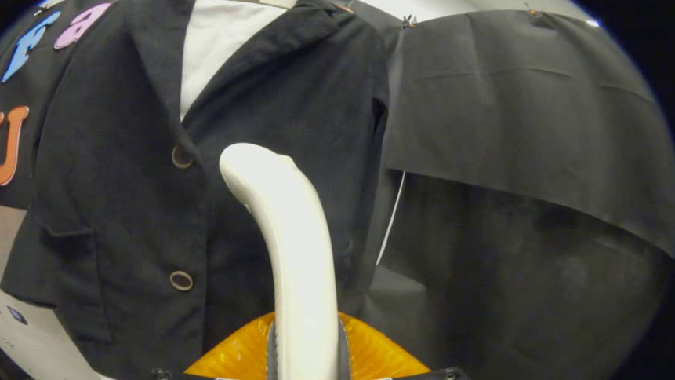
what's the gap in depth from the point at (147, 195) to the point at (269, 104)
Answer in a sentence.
I'd say 0.060 m.

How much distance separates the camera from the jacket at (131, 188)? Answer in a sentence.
Its depth is about 0.160 m.

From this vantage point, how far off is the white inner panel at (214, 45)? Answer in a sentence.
It's 0.197 m away.

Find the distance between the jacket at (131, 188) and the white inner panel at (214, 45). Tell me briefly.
Roughly 0.182 m.

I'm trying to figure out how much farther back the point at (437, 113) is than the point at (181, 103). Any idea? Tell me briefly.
Roughly 0.497 m.

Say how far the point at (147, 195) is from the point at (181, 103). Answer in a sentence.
It's about 0.097 m.

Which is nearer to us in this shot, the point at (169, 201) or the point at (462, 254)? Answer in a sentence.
That would be the point at (169, 201).

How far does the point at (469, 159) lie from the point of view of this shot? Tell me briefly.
Maybe 0.577 m.

